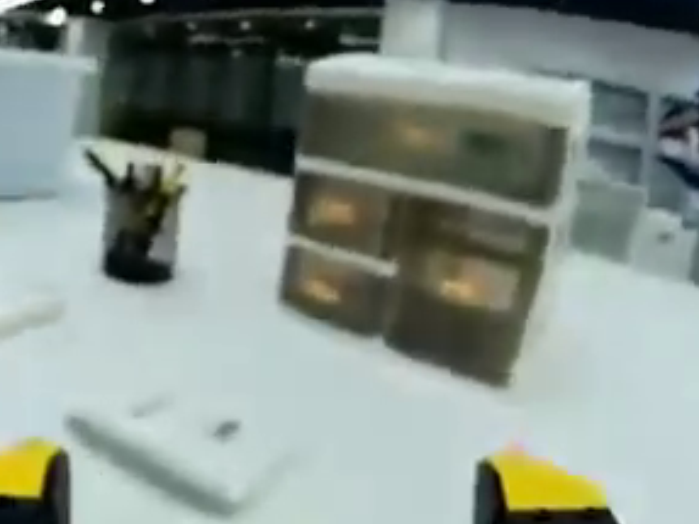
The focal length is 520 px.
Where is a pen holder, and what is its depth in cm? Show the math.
Location: (140, 220)
Edge pixels: (104, 233), (177, 239)
Size in the image = √((177 - 104)² + (239 - 233)²) = 73 px
Physical size ≈ 7.5 cm
Depth = focal length × physical size / size in the image = 520 × 7.5 / 73 = 53.4 cm
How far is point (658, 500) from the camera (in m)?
0.221
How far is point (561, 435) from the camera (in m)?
0.303
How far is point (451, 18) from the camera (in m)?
5.250
